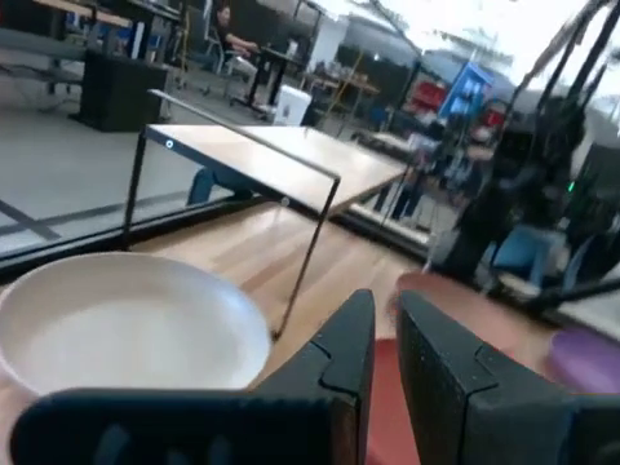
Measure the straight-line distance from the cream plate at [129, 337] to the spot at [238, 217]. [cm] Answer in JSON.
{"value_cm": 32.8}
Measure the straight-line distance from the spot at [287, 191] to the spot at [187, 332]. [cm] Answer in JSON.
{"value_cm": 15.8}
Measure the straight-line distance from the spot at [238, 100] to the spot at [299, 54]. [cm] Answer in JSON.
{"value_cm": 91.7}
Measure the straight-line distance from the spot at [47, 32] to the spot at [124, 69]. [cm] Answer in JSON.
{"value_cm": 70.0}
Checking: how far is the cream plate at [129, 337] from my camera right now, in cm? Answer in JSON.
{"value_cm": 36.5}
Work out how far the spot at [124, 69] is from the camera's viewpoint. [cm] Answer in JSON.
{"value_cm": 349.3}
